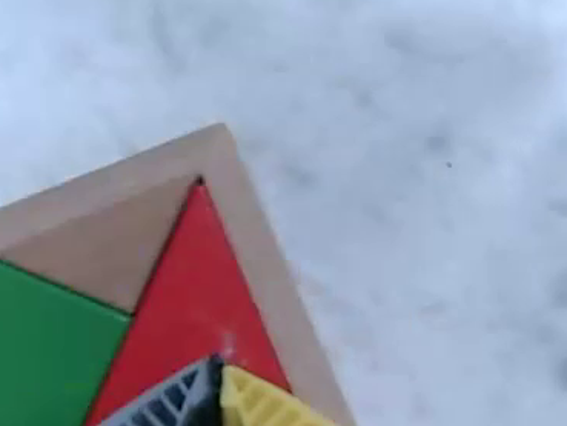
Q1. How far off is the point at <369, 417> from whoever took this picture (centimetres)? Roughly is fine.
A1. 15 centimeters

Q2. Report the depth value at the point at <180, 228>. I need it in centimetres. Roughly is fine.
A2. 15 centimeters

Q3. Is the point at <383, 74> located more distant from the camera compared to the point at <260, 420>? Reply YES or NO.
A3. YES

